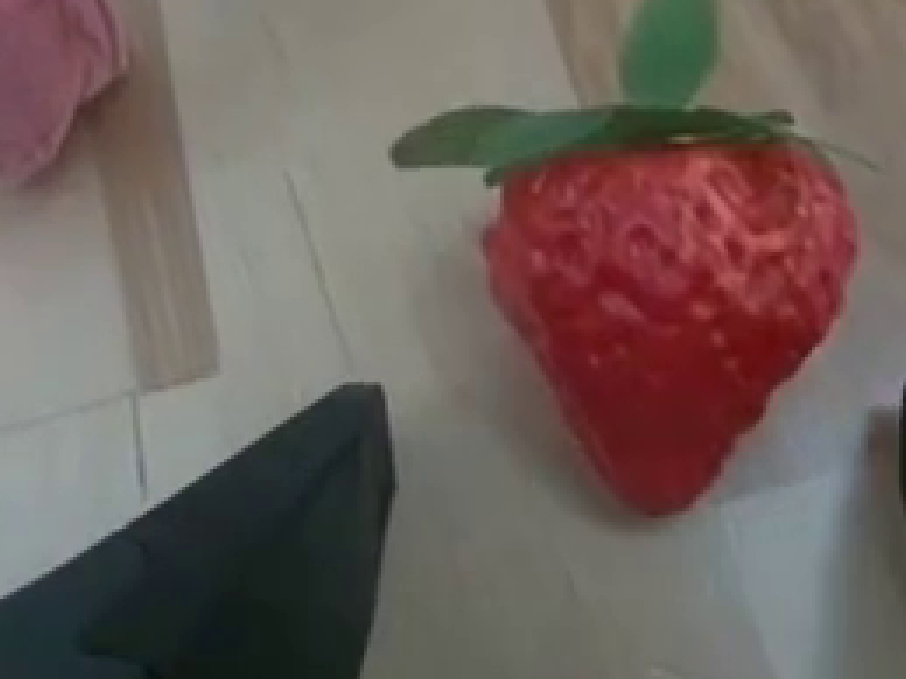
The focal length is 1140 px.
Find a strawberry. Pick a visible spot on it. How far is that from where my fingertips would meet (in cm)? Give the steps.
Where the fingertips would meet: at (644, 418), depth ≈ 10.9 cm
Strawberry: at (676, 232), depth ≈ 9.0 cm
Forward = object depth - fingertip depth = 9.0 - 10.9 = -1.9 cm
Right of the fingertips ≈ 0.1 cm
Down from the fingertips ≈ -1.8 cm
Straight-line distance = sqrt(forward^2 + right^2 + down^2) = sqrt((-1.9)^2 + 0.1^2 + (-1.8)^2) = 2.6 cm
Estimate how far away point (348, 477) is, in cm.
8.9
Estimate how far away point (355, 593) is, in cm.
9.2
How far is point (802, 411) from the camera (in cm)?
11.3
